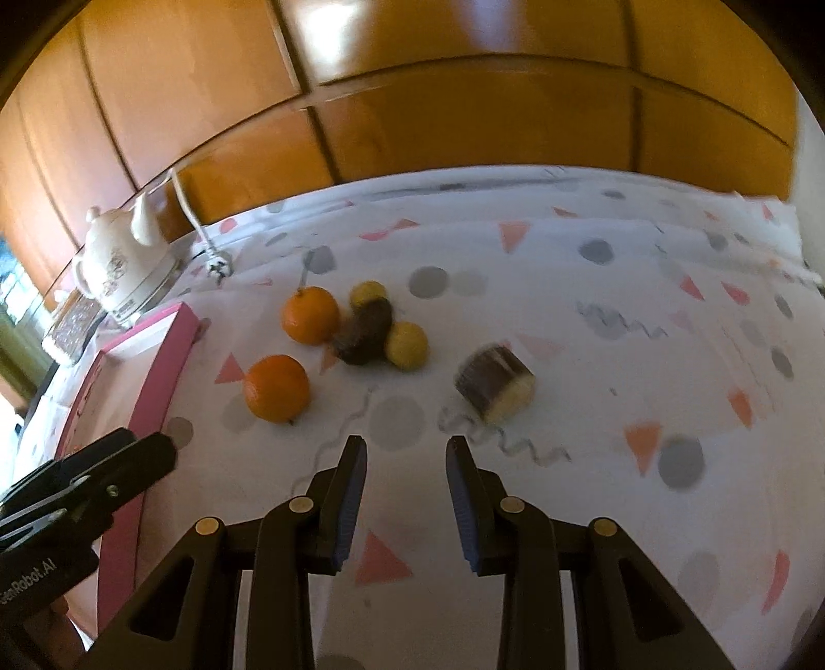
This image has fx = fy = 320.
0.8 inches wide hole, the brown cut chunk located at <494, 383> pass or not No
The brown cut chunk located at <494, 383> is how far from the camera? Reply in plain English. The brown cut chunk located at <494, 383> sits 13.8 centimetres from the camera.
